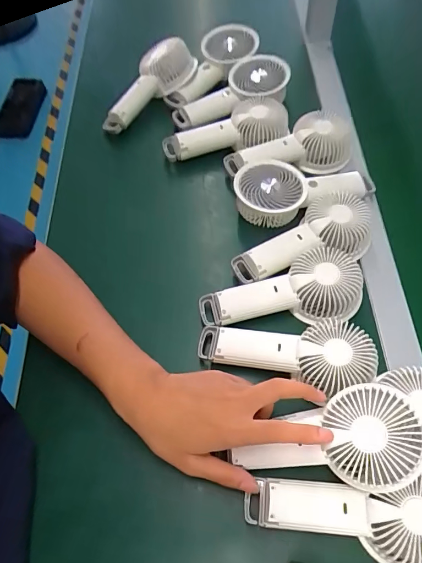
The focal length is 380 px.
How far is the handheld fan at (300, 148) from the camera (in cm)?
53.0
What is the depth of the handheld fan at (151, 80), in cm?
57.7
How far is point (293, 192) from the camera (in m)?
0.460
